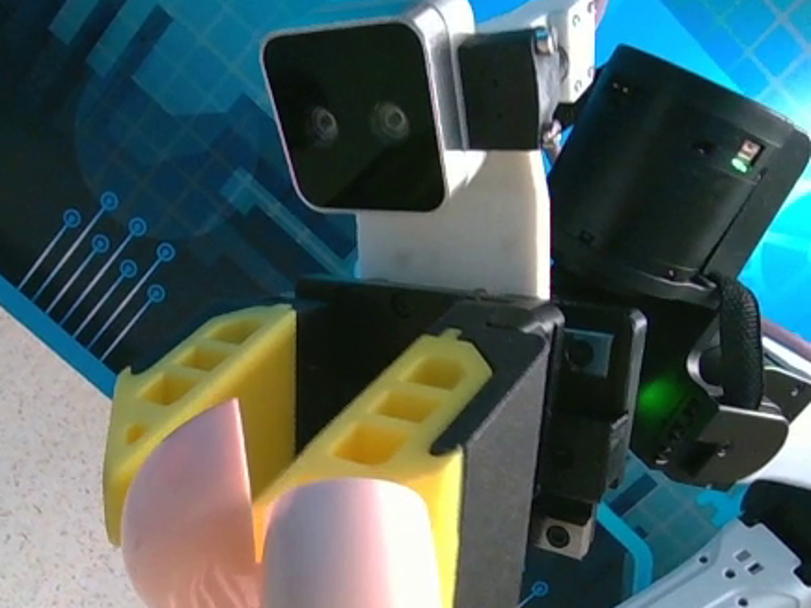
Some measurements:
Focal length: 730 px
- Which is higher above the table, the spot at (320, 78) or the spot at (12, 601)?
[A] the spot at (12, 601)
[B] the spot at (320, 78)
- [B]
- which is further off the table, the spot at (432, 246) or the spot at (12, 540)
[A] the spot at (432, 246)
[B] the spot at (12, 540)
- [A]
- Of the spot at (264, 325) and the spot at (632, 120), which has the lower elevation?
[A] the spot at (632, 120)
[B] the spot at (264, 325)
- [B]
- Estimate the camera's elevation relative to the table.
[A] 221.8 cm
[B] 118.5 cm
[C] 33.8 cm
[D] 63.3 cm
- [C]
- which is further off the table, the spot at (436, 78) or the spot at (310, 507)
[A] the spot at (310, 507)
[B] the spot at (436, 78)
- [B]
